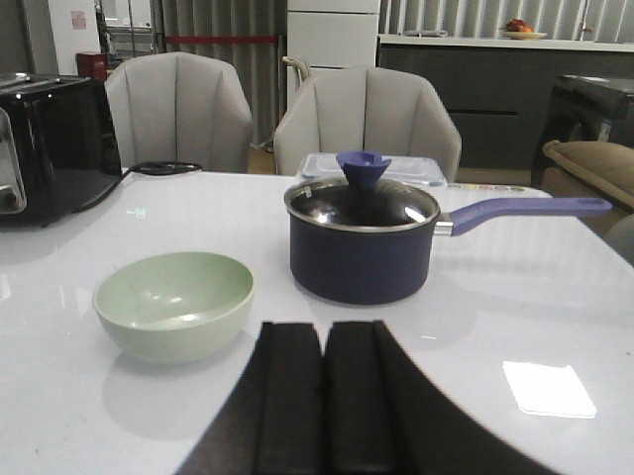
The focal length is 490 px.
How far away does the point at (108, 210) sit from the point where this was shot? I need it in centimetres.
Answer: 73.9 cm
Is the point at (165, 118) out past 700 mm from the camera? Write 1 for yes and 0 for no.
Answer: 1
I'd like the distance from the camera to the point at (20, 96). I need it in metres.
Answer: 0.602 m
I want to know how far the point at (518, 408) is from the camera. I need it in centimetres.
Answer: 38.3 cm
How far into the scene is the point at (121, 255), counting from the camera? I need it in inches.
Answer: 23.8 in
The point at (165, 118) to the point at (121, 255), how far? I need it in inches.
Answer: 41.4 in
